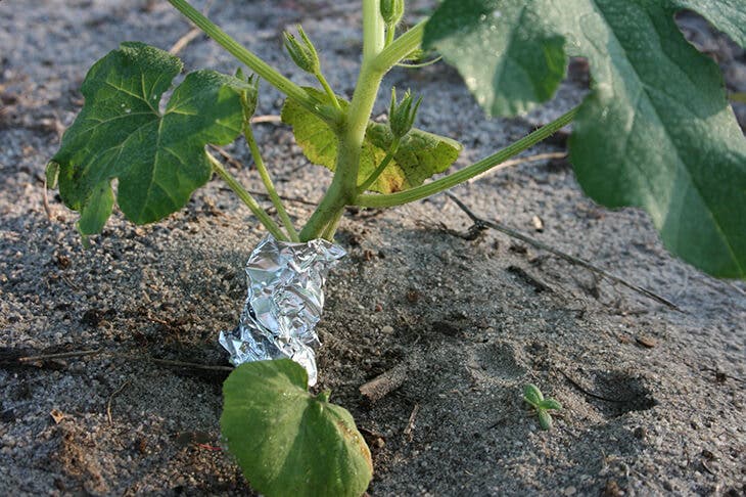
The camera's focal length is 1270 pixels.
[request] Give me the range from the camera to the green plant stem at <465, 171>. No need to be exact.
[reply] 72 cm
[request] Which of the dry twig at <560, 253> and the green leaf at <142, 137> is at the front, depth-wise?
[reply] the green leaf
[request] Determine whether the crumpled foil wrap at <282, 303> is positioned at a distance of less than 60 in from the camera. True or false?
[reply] true
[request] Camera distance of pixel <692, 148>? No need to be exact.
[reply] 65 cm
